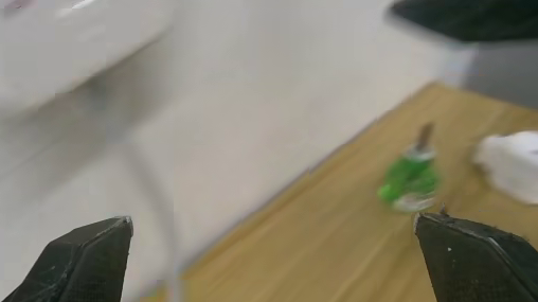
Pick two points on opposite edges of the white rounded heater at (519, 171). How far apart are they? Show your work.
Physical size ≈ 6.4 cm
Edges: (510, 195), (537, 131)
Apparent size = √((537 − 510)² + (195 − 131)²) = 69 px
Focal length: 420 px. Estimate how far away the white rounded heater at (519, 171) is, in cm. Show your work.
Depth = focal length × physical size / apparent size = 420 × 6.4 / 69 = 39.0 cm
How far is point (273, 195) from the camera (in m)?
0.348
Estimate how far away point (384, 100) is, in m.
0.454
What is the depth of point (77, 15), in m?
0.141
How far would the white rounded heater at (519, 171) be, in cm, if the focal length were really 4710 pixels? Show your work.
Depth = focal length × physical size / apparent size = 4710 × 6.4 / 69 = 436.9 cm
